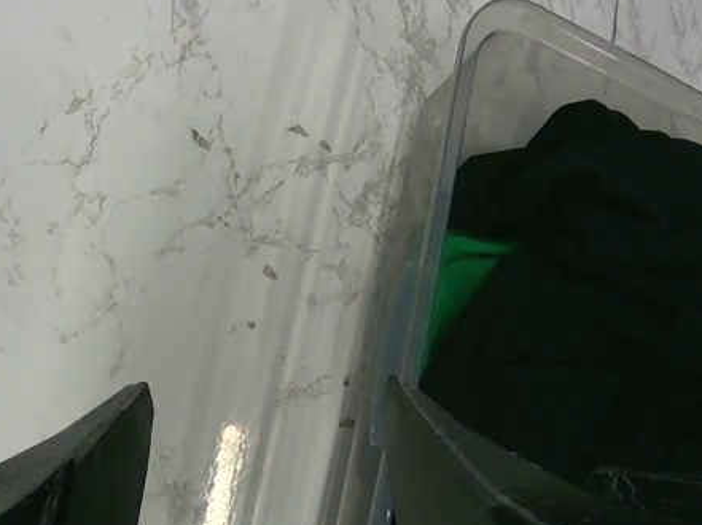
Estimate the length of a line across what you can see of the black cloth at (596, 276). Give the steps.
True size ≈ 22.3 cm
Edge pixels: (596, 102), (596, 465)
Apparent size = 465 - 102 = 363 px
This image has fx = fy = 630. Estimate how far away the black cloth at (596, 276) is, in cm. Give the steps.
Depth = focal length × true size / apparent size = 630 × 22.3 / 363 = 38.7 cm
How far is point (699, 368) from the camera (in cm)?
34.8
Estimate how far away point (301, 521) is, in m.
0.373
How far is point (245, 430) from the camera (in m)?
0.363
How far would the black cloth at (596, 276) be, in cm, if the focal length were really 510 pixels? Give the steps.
Depth = focal length × true size / apparent size = 510 × 22.3 / 363 = 31.3 cm
